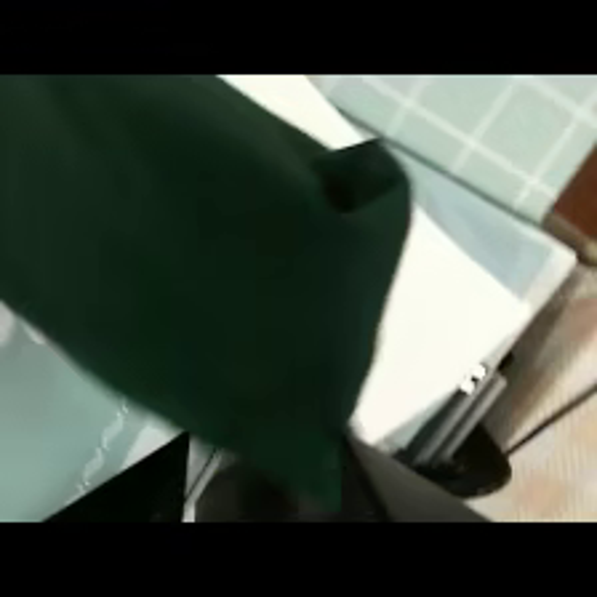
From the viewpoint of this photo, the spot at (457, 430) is 49.3 centimeters away.
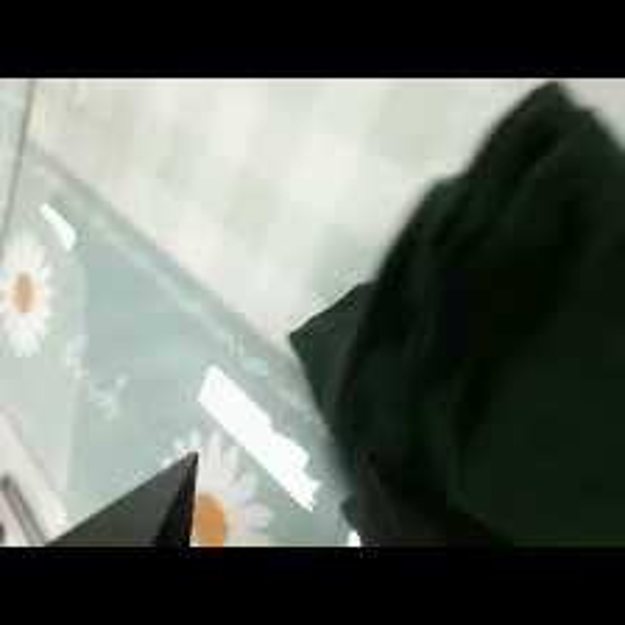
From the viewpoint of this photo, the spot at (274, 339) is 35.8 centimeters away.
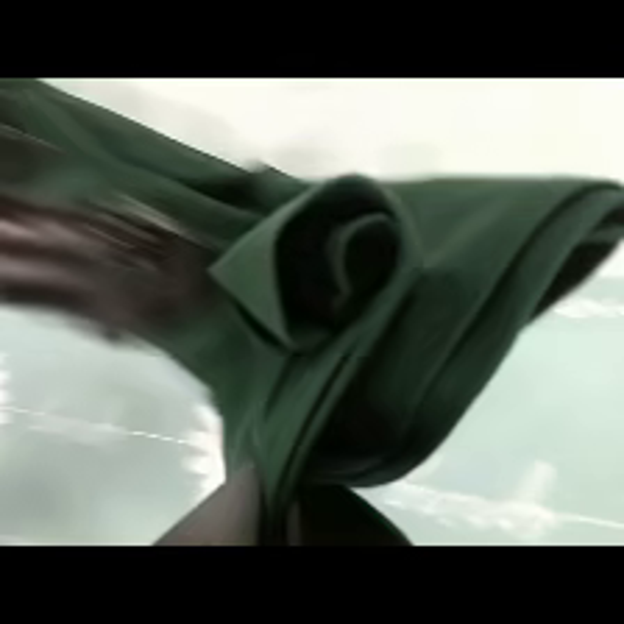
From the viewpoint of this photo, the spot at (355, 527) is 13.9 centimeters away.
